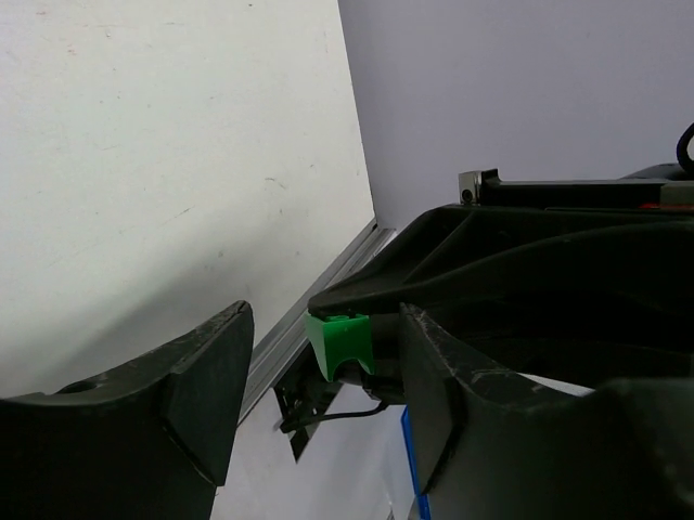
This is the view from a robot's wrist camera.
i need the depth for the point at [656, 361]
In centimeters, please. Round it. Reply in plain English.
The point at [656, 361] lies at roughly 13 cm from the camera.

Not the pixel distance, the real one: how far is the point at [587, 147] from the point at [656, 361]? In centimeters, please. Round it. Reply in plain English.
The distance separating the point at [587, 147] and the point at [656, 361] is roughly 52 cm.

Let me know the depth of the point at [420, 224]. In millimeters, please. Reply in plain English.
Measured from the camera, the point at [420, 224] is 190 mm away.

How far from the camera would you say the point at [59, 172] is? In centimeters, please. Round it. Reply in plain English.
The camera sees the point at [59, 172] at a depth of 25 cm.

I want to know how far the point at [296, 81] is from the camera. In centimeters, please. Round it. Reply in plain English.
Along the camera's viewing axis, the point at [296, 81] is 47 cm out.

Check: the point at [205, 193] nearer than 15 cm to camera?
no

